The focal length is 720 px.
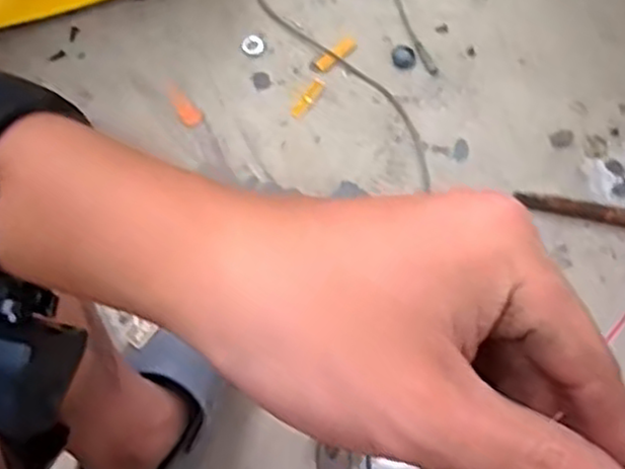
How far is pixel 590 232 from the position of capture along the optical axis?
665 mm

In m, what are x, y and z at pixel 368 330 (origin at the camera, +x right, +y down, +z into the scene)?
(0.013, 0.021, 0.168)

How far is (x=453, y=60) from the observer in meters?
0.724

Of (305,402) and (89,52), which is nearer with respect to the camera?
(305,402)

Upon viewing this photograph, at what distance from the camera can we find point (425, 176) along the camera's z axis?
2.259 ft

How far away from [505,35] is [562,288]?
610 millimetres

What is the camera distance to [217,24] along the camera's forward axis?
0.739 meters

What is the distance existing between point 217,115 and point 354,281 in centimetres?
57.4

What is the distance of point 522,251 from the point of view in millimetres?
175

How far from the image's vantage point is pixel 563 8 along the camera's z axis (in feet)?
2.418

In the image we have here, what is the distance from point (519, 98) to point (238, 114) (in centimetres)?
28.4

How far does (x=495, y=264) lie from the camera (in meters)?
0.171

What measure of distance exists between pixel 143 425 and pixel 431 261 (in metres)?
0.404

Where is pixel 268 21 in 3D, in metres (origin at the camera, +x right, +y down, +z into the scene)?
(-0.046, -0.226, 0.743)

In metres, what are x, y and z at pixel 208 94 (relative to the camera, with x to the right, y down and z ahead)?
(-0.105, -0.142, 0.719)

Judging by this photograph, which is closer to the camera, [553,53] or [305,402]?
[305,402]

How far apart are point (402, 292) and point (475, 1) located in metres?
0.649

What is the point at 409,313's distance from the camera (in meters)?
0.168

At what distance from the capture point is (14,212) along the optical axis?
0.184 m
